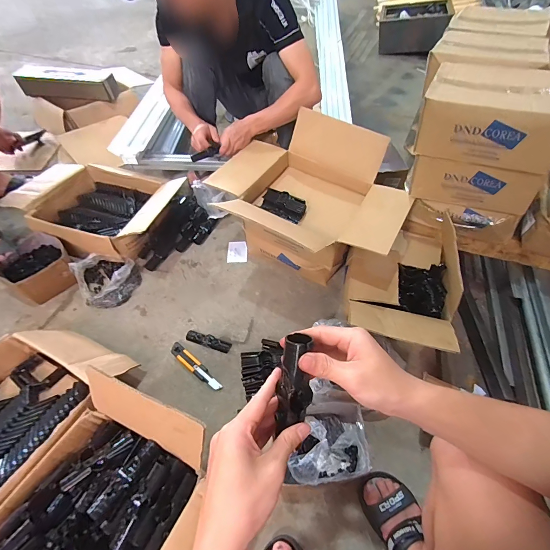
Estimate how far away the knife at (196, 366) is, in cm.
85.6
